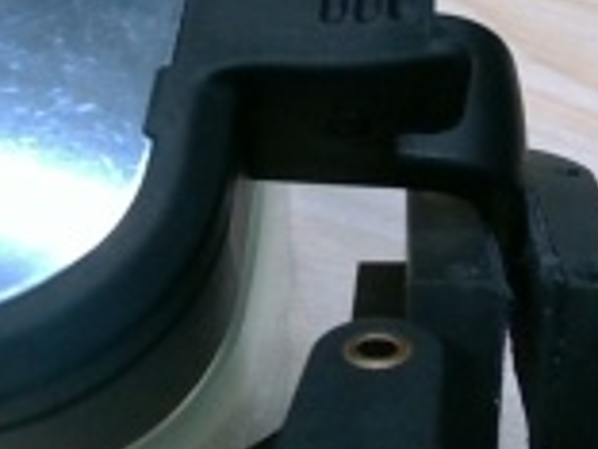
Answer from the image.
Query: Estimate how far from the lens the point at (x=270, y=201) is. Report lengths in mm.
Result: 159
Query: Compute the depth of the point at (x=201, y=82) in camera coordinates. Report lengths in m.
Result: 0.079
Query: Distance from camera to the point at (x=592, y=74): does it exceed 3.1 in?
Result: Yes
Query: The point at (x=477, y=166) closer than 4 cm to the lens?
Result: No
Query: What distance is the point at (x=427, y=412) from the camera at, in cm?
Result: 6.3
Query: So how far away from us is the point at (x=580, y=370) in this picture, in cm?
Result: 7.4
